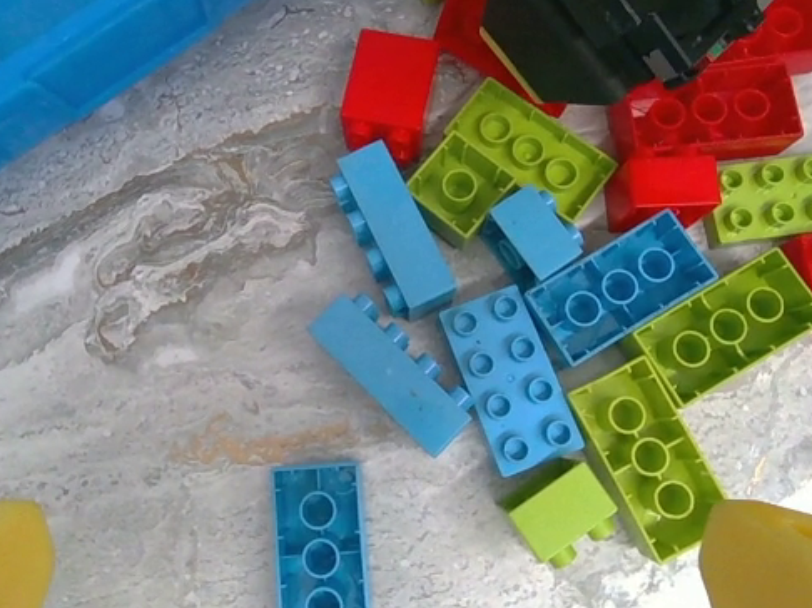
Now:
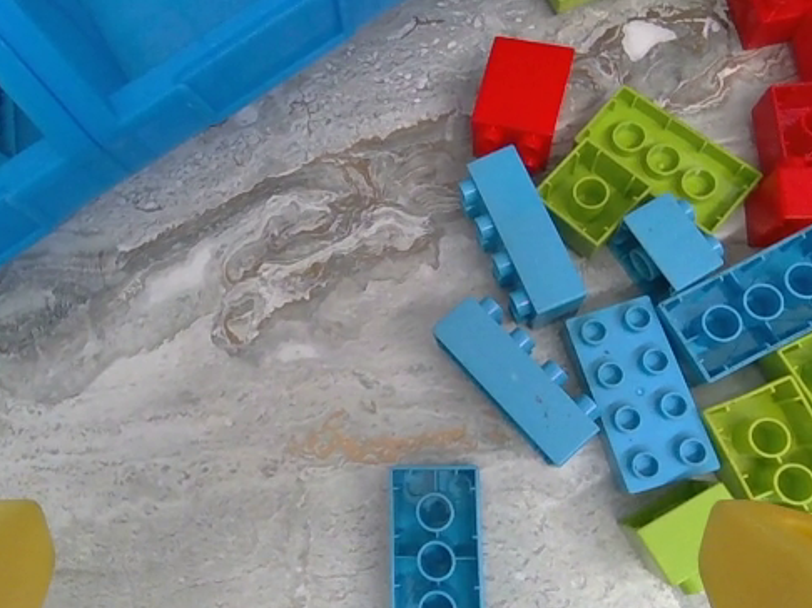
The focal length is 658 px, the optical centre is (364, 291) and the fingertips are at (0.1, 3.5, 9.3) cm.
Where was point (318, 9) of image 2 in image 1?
out of view
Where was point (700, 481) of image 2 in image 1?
[569, 460]
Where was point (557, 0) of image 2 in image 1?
out of view
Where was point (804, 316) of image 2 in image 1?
[656, 298]
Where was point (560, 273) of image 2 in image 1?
[431, 266]
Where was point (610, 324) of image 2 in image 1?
[481, 315]
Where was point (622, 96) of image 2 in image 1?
[488, 87]
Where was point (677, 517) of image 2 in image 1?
[548, 495]
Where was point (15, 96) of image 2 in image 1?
out of view
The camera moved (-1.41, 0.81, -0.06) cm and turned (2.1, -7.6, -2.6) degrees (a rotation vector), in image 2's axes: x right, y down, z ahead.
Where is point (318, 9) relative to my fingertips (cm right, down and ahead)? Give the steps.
Match in image 1: out of view, so can't triangulate
Depth ~ 26.0 cm
Right of the camera = (x - centre x) * depth / focal length = (318 - 364) * 26.0 / 658 = -1.8 cm
Down from the camera = (y - centre y) * depth / focal length = (9 - 291) * 26.0 / 658 = -11.1 cm
Offset = (right, down, depth) - fingertips = (-1.8, -11.1, 26.0) - (0.1, 3.5, 9.3) = (-1.9, -14.6, 16.7) cm
Between the fingers? no
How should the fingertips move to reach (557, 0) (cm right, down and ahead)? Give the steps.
Match in image 1: out of view, so can't triangulate
Depth ~ 28.2 cm
Right of the camera ~ 8.4 cm
Down from the camera ~ -12.6 cm
Offset = (right, down, depth) - fingertips = (8.4, -12.6, 28.2) - (0.1, 3.5, 9.3) = (8.3, -16.1, 18.9) cm
Between the fingers? no
